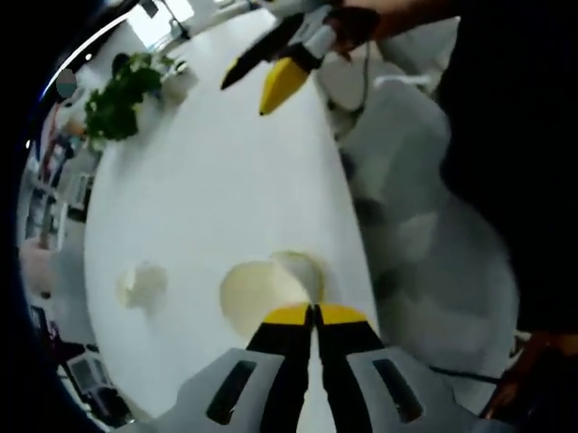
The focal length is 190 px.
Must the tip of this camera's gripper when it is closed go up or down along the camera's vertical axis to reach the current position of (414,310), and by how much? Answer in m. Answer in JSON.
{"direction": "down", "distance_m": 0.070}

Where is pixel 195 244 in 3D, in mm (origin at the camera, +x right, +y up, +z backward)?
(-209, -42, -306)

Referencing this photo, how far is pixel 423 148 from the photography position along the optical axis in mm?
174

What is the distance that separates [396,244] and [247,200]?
9.60 inches

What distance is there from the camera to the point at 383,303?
10.36 inches

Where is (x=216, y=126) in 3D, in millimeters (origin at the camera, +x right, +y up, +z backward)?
(-217, 221, -368)

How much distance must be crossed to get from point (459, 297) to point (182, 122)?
2.270 feet

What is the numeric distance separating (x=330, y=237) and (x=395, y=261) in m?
0.100

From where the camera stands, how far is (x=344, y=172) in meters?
0.307

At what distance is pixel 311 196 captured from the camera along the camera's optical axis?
0.294 metres

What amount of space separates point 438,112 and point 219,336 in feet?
1.448

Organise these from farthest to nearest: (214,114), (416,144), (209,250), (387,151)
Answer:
1. (214,114)
2. (209,250)
3. (387,151)
4. (416,144)

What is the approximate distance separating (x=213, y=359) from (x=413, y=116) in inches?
18.76

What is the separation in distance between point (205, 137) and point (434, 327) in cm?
54.8

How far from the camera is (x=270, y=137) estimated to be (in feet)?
1.091

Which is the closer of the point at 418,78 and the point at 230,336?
the point at 230,336

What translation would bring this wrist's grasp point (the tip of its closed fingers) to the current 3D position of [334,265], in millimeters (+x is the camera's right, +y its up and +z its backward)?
(37, -11, -141)

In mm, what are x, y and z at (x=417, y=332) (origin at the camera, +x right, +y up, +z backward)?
(146, -150, -200)

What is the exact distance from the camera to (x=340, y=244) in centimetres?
27.1

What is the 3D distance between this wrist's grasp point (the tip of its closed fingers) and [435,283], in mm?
173

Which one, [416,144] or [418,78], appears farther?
[418,78]

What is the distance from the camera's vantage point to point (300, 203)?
293mm

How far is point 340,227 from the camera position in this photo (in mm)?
277

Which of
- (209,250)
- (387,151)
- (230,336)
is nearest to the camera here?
(387,151)

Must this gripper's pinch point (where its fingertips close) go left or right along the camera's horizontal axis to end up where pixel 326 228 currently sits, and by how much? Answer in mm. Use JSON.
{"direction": "right", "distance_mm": 27}

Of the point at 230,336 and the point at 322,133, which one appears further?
the point at 322,133

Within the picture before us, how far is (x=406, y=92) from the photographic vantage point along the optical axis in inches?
6.36
